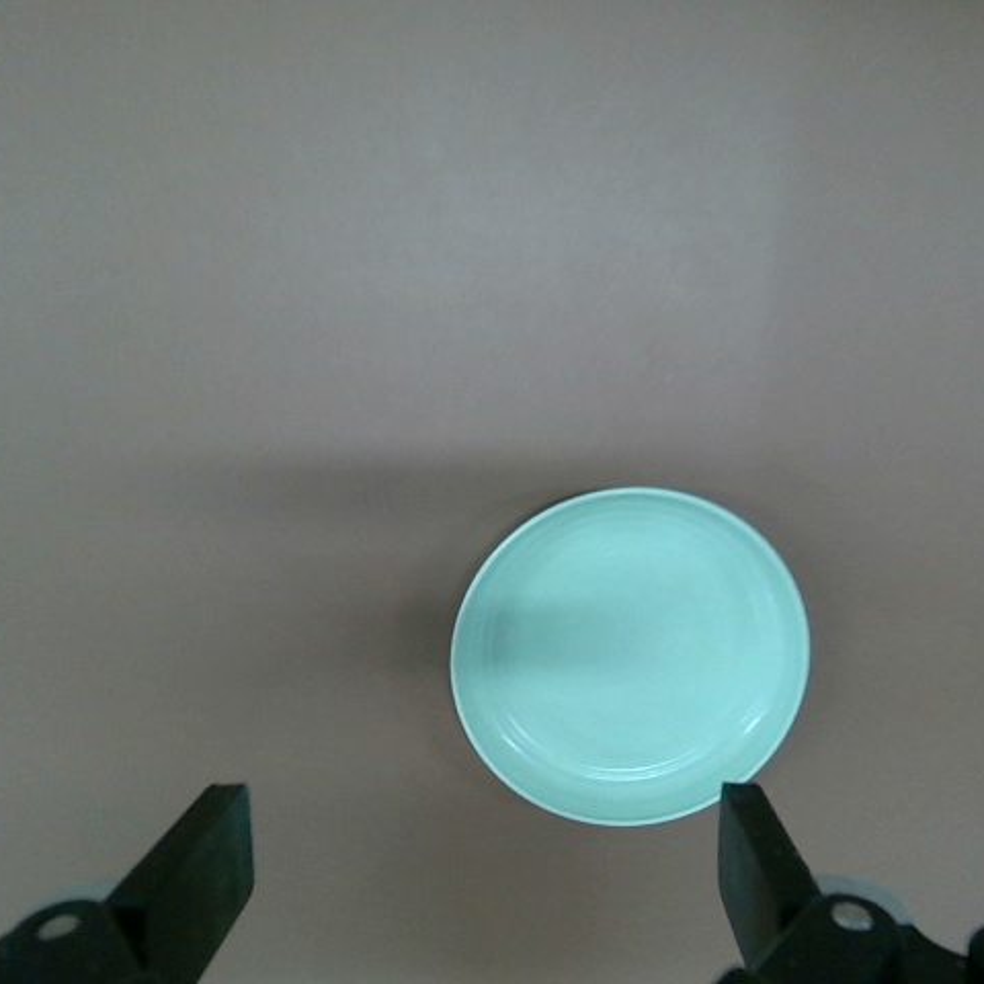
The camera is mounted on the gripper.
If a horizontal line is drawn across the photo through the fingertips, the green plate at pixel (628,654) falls above it.
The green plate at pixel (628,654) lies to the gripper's right.
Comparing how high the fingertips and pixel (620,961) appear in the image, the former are higher.
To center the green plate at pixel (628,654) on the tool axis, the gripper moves 62 mm right and 53 mm down.
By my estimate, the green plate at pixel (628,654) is 461 mm from the camera.
